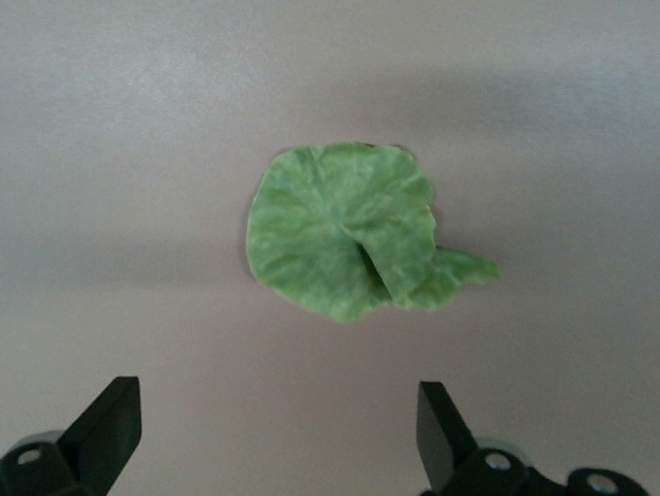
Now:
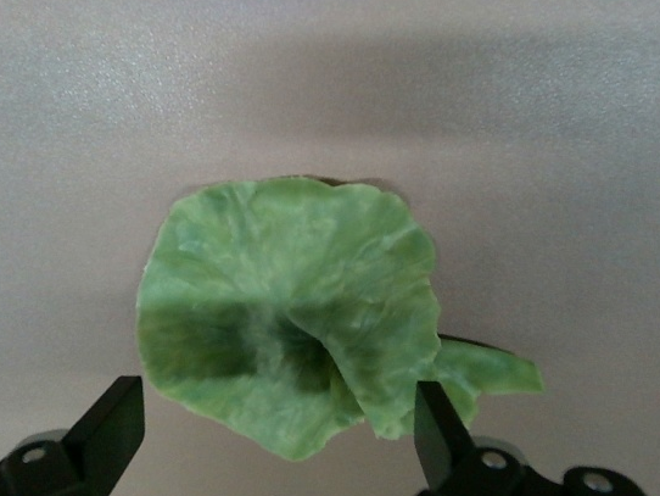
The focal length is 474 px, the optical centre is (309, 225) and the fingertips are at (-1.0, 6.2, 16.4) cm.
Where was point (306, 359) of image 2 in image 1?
[353, 257]
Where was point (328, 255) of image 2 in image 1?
[367, 190]
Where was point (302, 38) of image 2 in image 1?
[353, 63]
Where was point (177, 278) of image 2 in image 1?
[274, 205]
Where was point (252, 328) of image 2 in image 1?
[319, 237]
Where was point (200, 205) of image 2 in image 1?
[290, 159]
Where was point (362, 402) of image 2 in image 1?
[386, 283]
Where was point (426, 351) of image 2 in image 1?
[427, 252]
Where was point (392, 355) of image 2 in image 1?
[405, 253]
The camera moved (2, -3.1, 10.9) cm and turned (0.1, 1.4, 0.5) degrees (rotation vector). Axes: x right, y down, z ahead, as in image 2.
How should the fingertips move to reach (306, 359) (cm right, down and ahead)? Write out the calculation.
In image 1: (353, 257)
Lens distortion: small
Corrected for the turn = (353, 257) rotated by (-0.1, -1.4, -0.5) degrees = (342, 257)
Disparity in y = 257 - 359 = -102 px
Pixels from centre = 257 - 225 = 32 px
Depth = (focal length * move down - pixels from centre * move ahead) / disparity = (474 * (-3.1) - 32 * 10.9) / (-102) = (-1469.4 - 348.8) / (-102) = -1818.2 / (-102) = 17.8 cm
Right of the camera = (x - centre x) * depth / focal length = (306 - 309) * 17.8 / 474 = -0.1 cm
Down from the camera = (y - centre y) * depth / focal length = (359 - 225) * 17.8 / 474 = 5.0 cm
From the fingertips = (right, down, depth) - fingertips = (-0.1, 5.0, 17.8) - (-1.0, 6.2, 16.4) = (0.9, -1.2, 1.4) cm
If I closed now, would that point be between the fingertips? maybe
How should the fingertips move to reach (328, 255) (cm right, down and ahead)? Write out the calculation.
In image 1: (367, 190)
Lens distortion: small
Corrected for the turn = (367, 190) rotated by (-0.1, -1.4, -0.5) degrees = (355, 190)
Disparity in y = 190 - 255 = -65 px
Pixels from centre = 190 - 225 = -35 px
Depth = (focal length * move down - pixels from centre * move ahead) / disparity = (474 * (-3.1) - (-35) * 10.9) / (-65) = (-1469.4 - (-381.5)) / (-65) = -1087.9 / (-65) = 16.7 cm
Right of the camera = (x - centre x) * depth / focal length = (328 - 309) * 16.7 / 474 = 0.7 cm
Down from the camera = (y - centre y) * depth / focal length = (255 - 225) * 16.7 / 474 = 1.1 cm
From the fingertips = (right, down, depth) - fingertips = (0.7, 1.1, 16.7) - (-1.0, 6.2, 16.4) = (1.7, -5.1, 0.3) cm
If I closed now, would that point be between the fingertips? no
